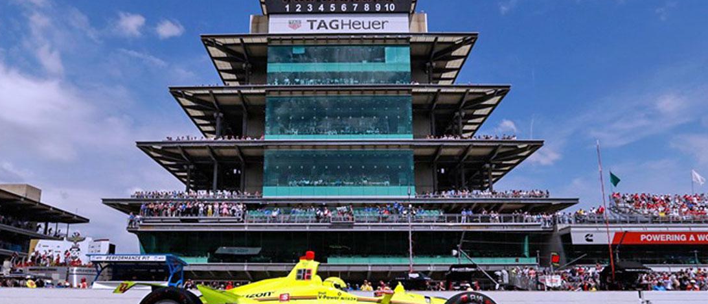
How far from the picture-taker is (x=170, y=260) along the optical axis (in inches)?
363

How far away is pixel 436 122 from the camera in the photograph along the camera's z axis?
5394 centimetres

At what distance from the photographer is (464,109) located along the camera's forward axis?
166 ft

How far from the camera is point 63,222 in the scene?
218 ft

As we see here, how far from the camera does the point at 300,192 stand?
141 feet

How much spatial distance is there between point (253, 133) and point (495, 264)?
24056mm

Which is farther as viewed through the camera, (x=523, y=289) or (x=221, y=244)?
(x=221, y=244)

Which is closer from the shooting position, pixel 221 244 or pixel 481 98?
pixel 221 244

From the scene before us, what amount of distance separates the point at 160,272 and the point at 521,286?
68.3 ft

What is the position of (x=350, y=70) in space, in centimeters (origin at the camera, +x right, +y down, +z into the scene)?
(-29, -694, 4698)

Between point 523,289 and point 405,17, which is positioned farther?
point 405,17

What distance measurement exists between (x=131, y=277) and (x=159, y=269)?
8.49 ft

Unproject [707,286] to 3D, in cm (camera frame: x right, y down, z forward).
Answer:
(1826, 696, 2909)

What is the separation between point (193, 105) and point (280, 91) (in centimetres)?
951

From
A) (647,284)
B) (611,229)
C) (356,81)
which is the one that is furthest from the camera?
(356,81)

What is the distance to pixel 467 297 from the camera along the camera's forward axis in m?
8.65

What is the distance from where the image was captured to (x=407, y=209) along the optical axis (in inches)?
1621

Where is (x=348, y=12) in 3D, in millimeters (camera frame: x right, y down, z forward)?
(-474, -12294, 48855)

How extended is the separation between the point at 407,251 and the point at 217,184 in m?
17.9

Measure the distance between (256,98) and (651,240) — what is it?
105 ft

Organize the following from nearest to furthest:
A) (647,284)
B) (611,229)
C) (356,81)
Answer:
(647,284) → (611,229) → (356,81)

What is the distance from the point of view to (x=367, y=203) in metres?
42.6

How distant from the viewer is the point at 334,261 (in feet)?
131
